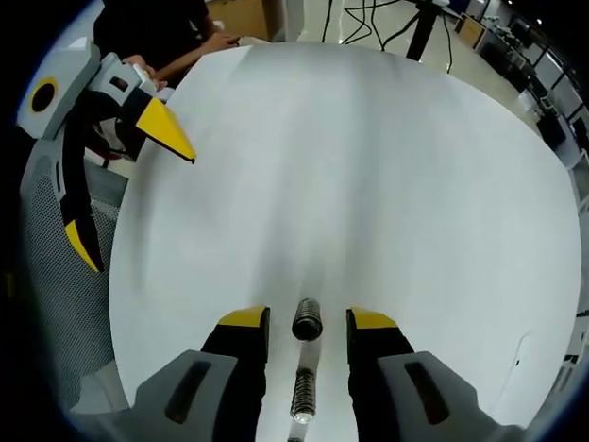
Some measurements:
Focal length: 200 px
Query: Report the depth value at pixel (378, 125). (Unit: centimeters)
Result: Its depth is about 18.3 cm.
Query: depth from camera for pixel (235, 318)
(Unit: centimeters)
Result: I'd estimate 9.2 cm.
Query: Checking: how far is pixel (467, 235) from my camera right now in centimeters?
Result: Depth: 14.7 cm.
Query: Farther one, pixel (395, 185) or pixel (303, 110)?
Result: Pixel (303, 110) is further.
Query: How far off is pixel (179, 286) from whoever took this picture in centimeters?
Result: 15.8 cm from the camera.
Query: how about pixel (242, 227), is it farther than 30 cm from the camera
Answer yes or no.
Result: no
